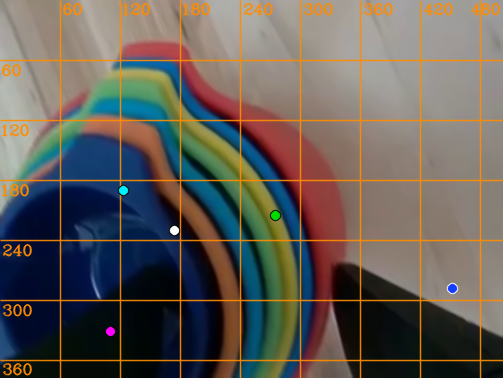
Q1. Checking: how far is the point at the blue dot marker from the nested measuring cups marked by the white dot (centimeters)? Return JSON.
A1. {"result_cm": 8.6}

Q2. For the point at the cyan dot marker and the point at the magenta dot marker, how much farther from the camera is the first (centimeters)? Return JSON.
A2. {"result_cm": 2.0}

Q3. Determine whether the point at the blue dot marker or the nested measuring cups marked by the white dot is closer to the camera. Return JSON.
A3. {"result": "nested measuring cups marked by the white dot"}

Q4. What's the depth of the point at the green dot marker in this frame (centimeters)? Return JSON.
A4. {"result_cm": 9.9}

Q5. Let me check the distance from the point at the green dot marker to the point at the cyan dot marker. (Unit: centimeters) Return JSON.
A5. {"result_cm": 3.2}

